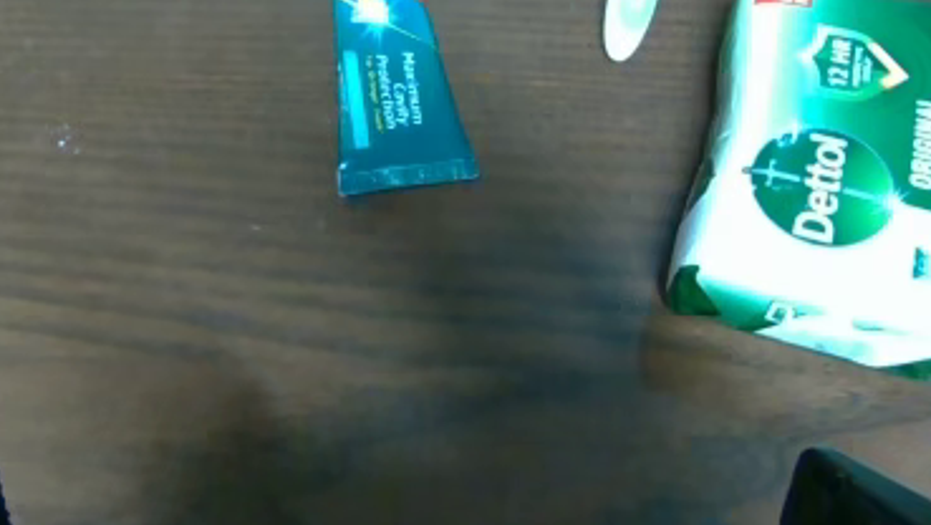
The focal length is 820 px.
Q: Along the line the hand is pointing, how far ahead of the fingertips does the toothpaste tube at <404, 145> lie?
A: 11.8 centimetres
